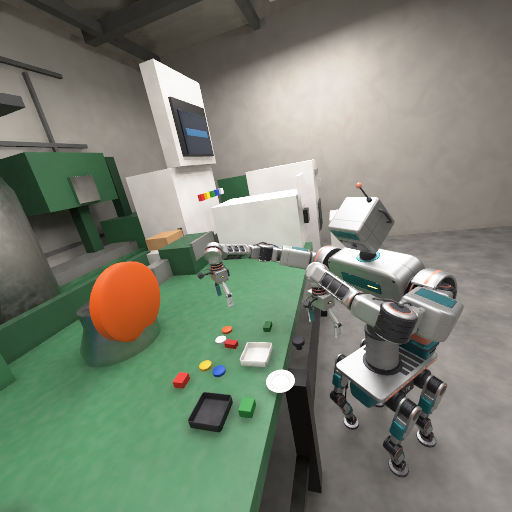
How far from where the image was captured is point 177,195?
9.912ft

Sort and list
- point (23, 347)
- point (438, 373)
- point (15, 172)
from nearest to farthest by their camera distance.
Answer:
point (23, 347)
point (438, 373)
point (15, 172)

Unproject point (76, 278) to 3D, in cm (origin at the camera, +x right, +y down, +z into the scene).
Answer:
(-194.8, 24.4, 276.2)

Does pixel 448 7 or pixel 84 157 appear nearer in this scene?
pixel 84 157

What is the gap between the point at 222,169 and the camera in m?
5.358

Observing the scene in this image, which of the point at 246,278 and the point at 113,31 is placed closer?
the point at 246,278

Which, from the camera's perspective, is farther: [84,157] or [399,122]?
[399,122]

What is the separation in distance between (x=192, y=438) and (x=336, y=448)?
1.097m

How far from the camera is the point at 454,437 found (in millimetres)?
1490

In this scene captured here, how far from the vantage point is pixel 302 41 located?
4.223m

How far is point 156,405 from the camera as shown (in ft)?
3.489

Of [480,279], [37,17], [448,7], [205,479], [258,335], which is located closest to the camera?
[205,479]

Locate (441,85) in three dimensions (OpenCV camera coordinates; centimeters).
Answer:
(288.0, -264.7, 395.2)

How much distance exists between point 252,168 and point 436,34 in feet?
11.250

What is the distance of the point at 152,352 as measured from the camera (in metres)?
1.412

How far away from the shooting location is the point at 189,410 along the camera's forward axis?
1011 millimetres

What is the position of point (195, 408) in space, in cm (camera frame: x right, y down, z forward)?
(-23.3, 58.7, 97.9)

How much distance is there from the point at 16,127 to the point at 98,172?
956 millimetres

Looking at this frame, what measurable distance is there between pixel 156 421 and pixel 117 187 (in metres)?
3.606

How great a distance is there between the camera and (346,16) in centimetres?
396.4

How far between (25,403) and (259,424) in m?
1.156

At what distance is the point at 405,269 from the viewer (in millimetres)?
1008

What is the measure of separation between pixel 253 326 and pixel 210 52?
5261 mm
